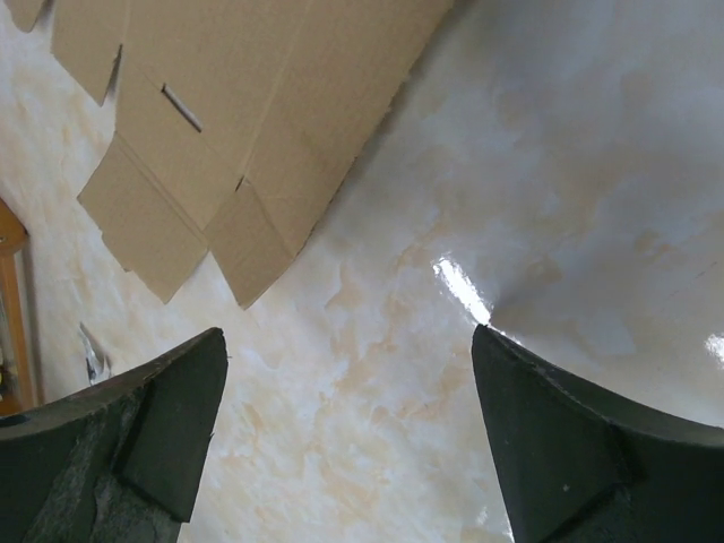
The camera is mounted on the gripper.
How far back from the surface at column 566, row 20 is the surface at column 643, row 370 along the optical axis? No need to be exact.
=> 0.02m
How far back from the surface at column 384, row 165 is the surface at column 479, row 515 along the optical axis? No need to be exact.
=> 0.04m
How far back from the surface at column 625, row 437 is the surface at column 167, row 513 along the optical axis?
A) 0.10m B) 0.17m C) 0.03m D) 0.06m
=> C)
Estimate the camera's range to the surface at column 252, row 269.
A) 0.20m B) 0.72m C) 0.38m
=> A)
